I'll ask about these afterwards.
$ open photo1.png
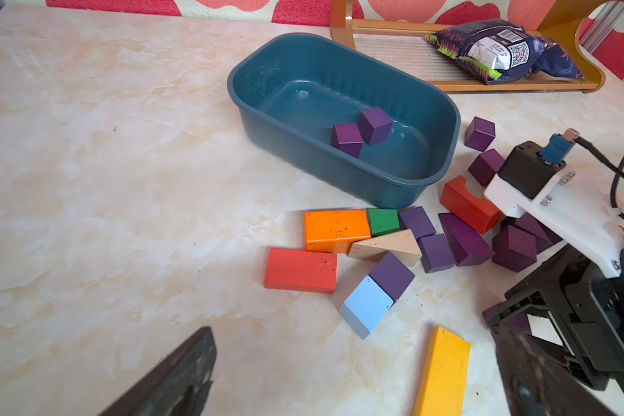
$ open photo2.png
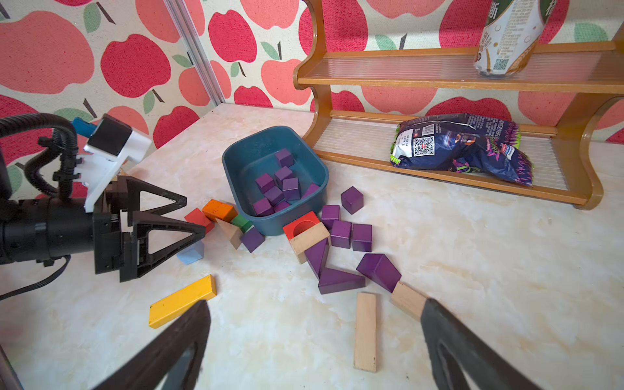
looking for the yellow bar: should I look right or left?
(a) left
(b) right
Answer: (a) left
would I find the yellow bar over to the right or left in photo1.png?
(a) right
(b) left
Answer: (a) right
